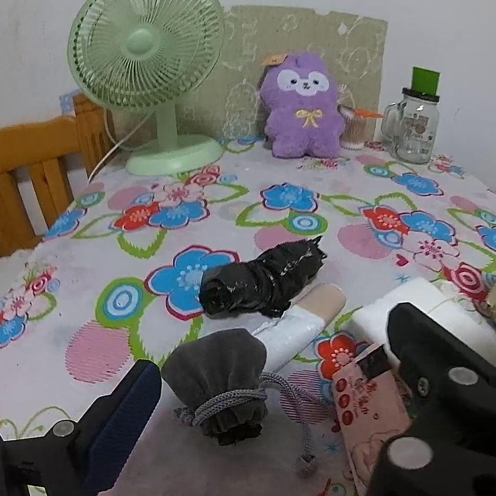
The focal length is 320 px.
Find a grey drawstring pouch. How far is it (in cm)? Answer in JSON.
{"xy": [221, 387], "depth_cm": 14.6}
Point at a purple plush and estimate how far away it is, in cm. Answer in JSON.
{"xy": [303, 111], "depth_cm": 46.8}
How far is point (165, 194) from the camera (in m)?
0.390
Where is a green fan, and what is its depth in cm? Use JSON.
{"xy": [144, 65], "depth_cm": 30.3}
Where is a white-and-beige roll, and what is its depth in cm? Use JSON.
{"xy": [303, 326], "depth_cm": 21.0}
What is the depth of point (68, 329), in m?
0.208
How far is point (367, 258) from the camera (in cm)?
29.5
